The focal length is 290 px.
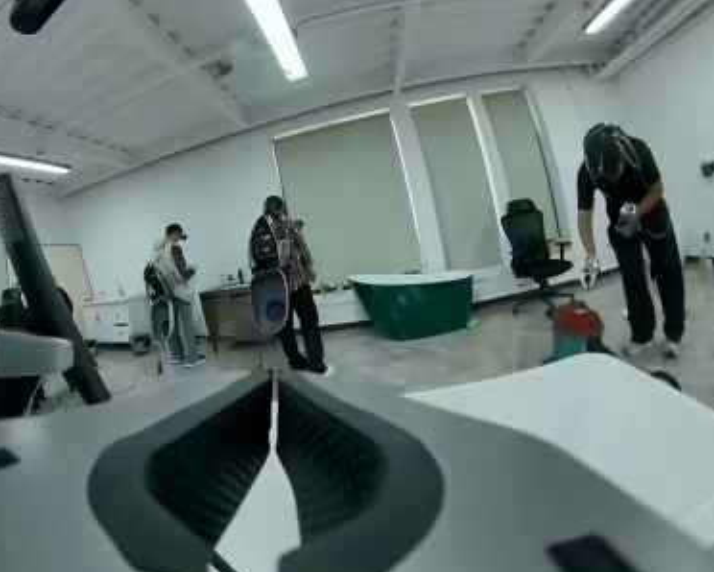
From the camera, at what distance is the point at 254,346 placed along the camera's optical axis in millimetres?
3247

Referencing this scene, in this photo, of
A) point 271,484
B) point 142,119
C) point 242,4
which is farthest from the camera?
point 142,119

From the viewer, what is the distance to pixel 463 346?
2.601 meters

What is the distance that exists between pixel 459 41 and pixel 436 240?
7.292ft

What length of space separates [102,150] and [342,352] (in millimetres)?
3791

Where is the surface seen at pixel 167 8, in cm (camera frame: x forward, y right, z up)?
(109.9, -117.4, 187.6)

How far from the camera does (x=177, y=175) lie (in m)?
3.159

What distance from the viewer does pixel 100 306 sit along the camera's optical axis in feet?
9.833

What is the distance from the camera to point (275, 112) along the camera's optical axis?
2.888 m

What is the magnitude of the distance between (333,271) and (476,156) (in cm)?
224.2

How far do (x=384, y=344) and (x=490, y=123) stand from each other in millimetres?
2833

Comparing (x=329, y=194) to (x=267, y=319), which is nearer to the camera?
(x=267, y=319)

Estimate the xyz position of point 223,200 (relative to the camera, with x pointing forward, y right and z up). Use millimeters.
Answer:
(3261, -1665, 1063)

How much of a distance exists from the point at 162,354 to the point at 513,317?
3.925 metres

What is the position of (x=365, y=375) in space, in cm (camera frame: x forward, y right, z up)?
(238.4, 8.2, -71.4)

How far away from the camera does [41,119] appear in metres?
1.453

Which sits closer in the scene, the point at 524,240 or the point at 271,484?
the point at 271,484

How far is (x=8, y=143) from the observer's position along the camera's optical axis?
1.344 m

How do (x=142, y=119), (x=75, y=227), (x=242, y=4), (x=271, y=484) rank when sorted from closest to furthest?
(x=271, y=484) < (x=242, y=4) < (x=142, y=119) < (x=75, y=227)

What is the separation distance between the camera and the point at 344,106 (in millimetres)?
3138

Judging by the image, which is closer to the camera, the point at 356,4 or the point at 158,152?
the point at 356,4

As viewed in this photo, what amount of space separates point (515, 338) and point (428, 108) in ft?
8.824

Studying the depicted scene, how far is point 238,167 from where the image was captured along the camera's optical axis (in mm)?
3201
